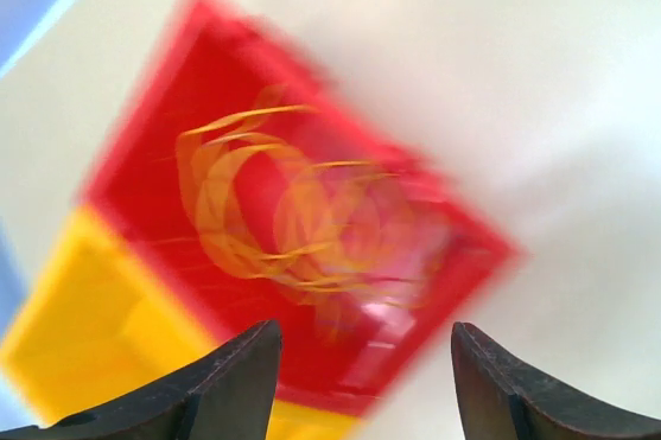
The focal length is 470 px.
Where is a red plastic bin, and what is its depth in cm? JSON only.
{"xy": [222, 58], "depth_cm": 21.5}
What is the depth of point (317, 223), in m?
0.27
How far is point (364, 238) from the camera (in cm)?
26.1
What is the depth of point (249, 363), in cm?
11.4
